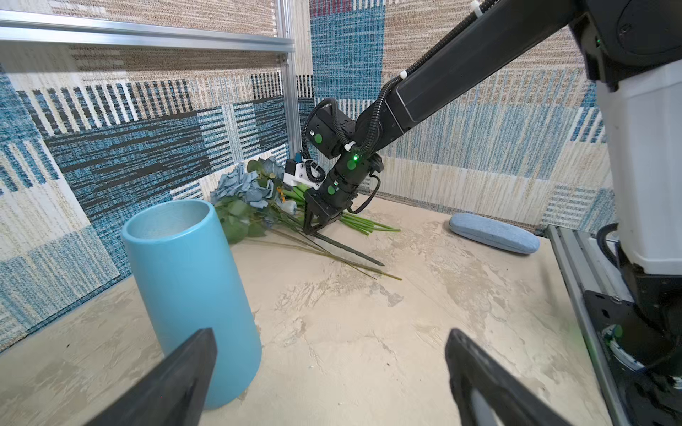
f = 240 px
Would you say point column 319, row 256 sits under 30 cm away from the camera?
no
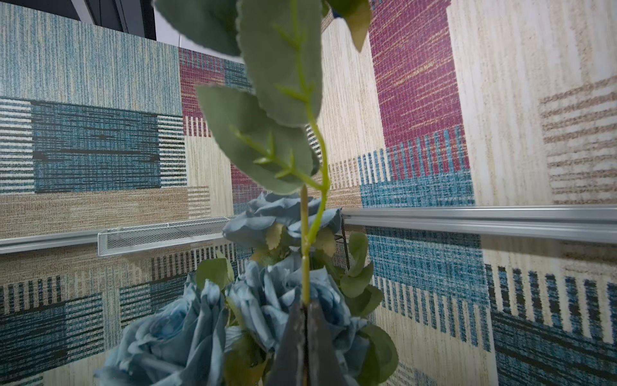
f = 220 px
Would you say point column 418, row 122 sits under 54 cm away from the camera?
yes
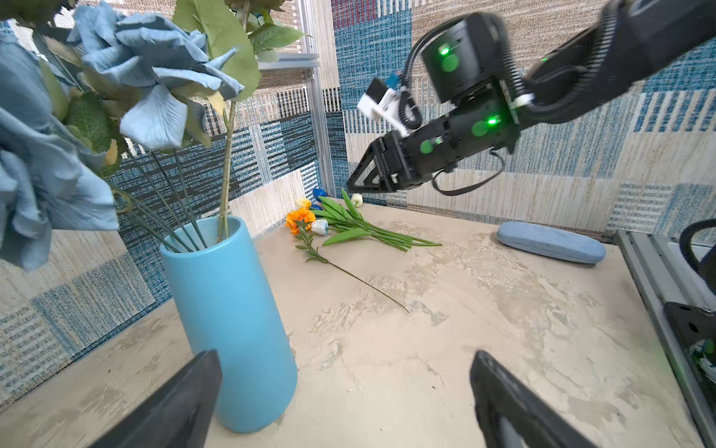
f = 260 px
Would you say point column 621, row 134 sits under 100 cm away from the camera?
yes
